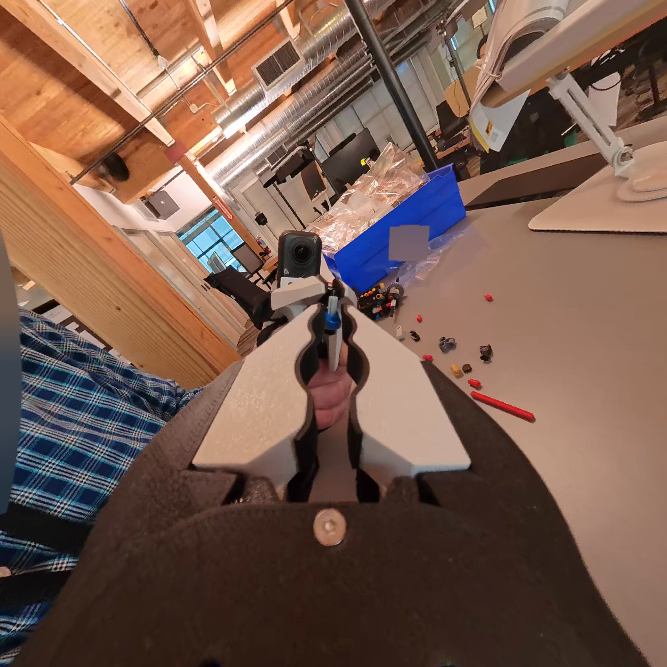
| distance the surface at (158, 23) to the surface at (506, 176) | 4.5 metres. |
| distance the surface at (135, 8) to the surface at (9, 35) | 1.1 metres. |
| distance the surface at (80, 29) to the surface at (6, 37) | 0.6 metres. |
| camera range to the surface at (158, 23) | 3.1 metres. |
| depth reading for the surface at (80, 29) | 2.6 metres. |
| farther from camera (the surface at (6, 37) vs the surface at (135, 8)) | The surface at (135, 8). |
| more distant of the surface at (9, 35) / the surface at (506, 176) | The surface at (9, 35). |
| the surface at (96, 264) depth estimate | 0.7 metres. |
